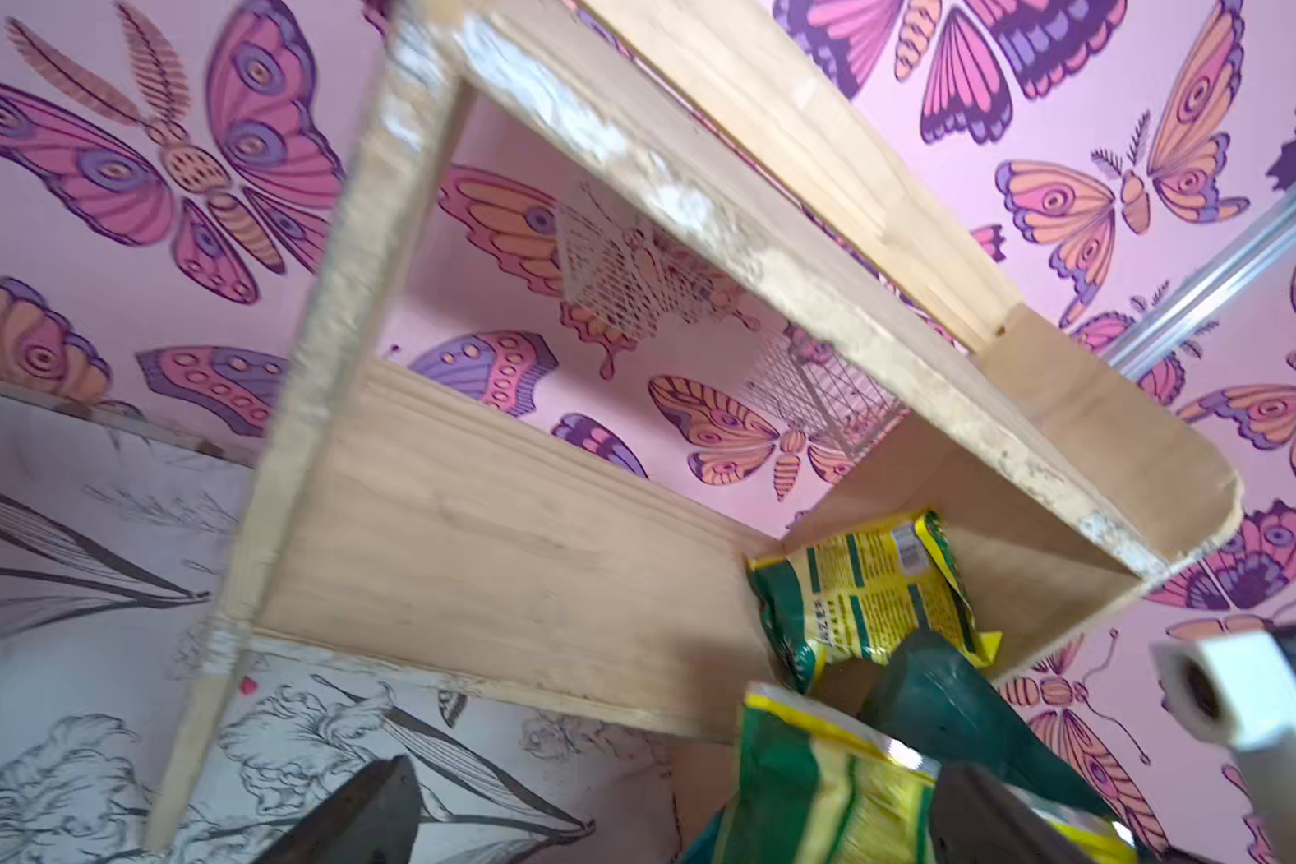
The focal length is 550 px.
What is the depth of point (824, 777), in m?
0.205
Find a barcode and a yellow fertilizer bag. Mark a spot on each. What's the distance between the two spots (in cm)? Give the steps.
Barcode: pixel (911, 552), depth ≈ 38.3 cm
Yellow fertilizer bag: pixel (846, 597), depth ≈ 38.6 cm
Difference across the image ≈ 5.4 cm
Depth difference = 38.6 − 38.3 = 0.3 cm
Straight-line distance = √(difference across the image² + depth difference²) = √(5.4² + 0.3²) = 5.4 cm
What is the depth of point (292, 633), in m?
0.215
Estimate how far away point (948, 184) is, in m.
0.529
